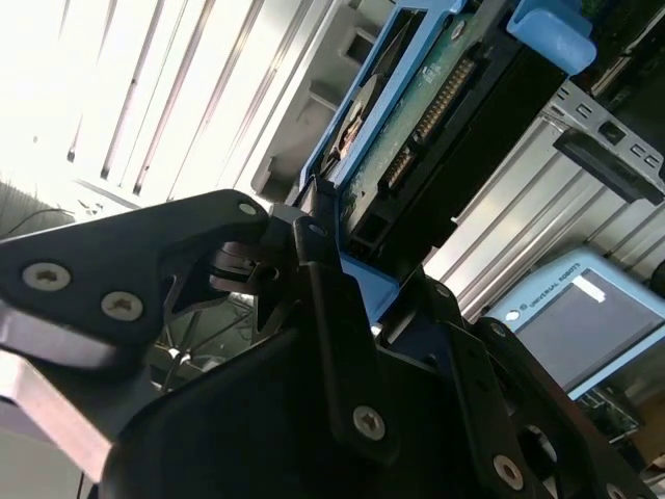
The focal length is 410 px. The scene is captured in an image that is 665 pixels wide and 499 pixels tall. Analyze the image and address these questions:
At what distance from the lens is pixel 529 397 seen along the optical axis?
101mm

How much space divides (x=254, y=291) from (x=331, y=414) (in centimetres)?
5.3

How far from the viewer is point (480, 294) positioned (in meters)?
0.575

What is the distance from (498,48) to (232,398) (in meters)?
0.100

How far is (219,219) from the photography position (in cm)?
9.9

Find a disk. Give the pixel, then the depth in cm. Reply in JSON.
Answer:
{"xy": [430, 98], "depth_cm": 11.5}

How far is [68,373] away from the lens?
0.063m

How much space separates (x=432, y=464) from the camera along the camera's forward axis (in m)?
0.071

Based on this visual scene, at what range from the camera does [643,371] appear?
183.0cm

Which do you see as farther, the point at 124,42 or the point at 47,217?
the point at 47,217

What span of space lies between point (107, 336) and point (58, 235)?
0.025 m

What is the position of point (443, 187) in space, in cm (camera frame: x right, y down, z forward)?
(3.2, -1.7, 11.8)

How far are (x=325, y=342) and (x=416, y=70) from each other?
103 millimetres

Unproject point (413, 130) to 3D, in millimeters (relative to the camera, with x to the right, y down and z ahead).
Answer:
(24, -34, 119)

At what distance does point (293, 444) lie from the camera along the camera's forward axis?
64mm

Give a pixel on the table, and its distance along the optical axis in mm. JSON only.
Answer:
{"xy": [115, 94], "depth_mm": 441}

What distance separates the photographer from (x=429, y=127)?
4.51 inches

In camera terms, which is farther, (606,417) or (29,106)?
(606,417)
